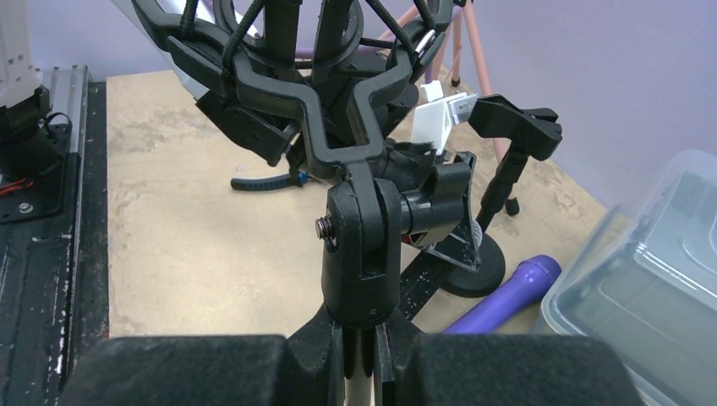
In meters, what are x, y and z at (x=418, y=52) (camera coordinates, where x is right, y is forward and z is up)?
(0.017, 0.112, 0.047)

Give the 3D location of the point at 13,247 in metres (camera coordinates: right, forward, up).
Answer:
(-0.418, 0.432, -0.048)

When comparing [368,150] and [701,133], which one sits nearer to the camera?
[368,150]

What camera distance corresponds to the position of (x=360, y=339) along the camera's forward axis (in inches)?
3.88

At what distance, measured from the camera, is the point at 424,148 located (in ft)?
1.156

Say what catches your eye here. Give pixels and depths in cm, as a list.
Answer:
- translucent greenish lidded box [652,287]: 25.3 cm
- black tripod mic support [361,254]: 8.6 cm

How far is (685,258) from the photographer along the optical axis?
0.811ft

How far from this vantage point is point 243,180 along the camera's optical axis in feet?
1.741

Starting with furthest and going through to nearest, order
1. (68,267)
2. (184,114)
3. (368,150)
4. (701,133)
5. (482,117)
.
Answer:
1. (184,114)
2. (701,133)
3. (68,267)
4. (482,117)
5. (368,150)

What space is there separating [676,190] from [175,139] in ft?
2.134

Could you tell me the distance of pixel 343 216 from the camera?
82mm

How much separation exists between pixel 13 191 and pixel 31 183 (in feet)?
0.068

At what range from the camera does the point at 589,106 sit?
582mm

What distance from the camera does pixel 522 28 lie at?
0.663 m

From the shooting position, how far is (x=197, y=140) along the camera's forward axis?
23.61 inches

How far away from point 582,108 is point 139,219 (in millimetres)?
687

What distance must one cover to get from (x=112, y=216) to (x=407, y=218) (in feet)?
1.715

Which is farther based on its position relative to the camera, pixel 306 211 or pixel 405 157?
pixel 306 211
